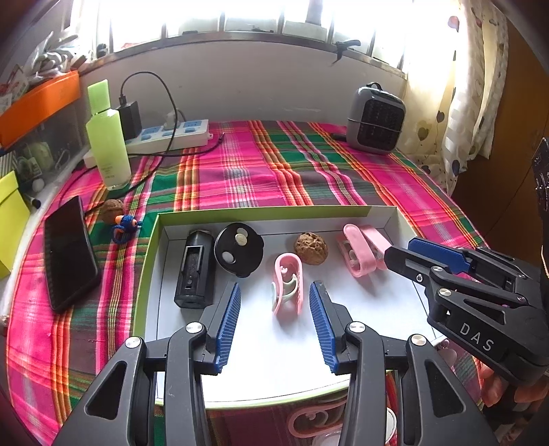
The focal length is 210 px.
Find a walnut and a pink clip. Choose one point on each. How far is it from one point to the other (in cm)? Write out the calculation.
Walnut: pixel (309, 246), depth ≈ 16.9 cm
Pink clip: pixel (359, 257), depth ≈ 16.8 cm
Offset across the image ≈ 4.4 cm
Depth offset = 16.9 - 16.8 = 0.1 cm
Straight-line distance = sqrt(offset across the image^2 + depth offset^2) = sqrt(4.4^2 + 0.1^2) = 4.4 cm
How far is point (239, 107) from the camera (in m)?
0.458
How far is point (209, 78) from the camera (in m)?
0.383
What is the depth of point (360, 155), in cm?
36.1
